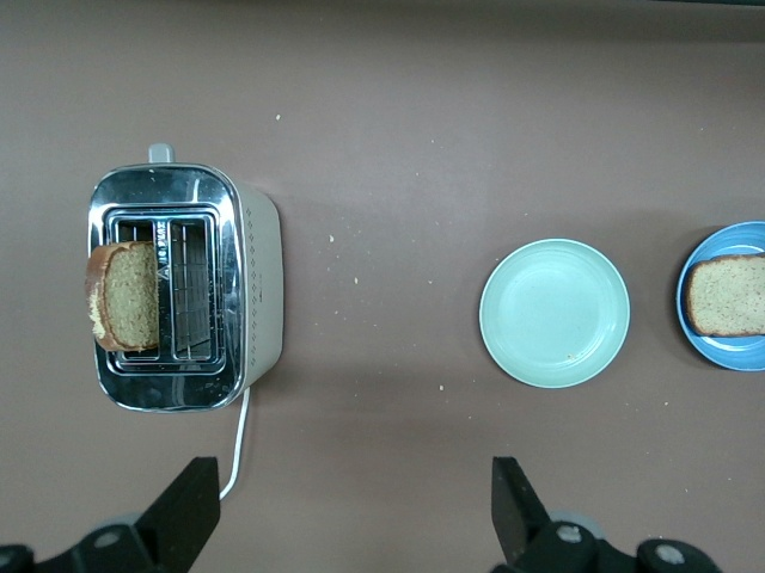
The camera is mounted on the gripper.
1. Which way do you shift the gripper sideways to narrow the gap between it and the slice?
Left
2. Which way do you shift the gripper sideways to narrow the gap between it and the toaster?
Left
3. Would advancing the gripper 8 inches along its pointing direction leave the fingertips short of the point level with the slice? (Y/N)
Y
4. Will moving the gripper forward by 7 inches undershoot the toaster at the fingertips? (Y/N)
Y
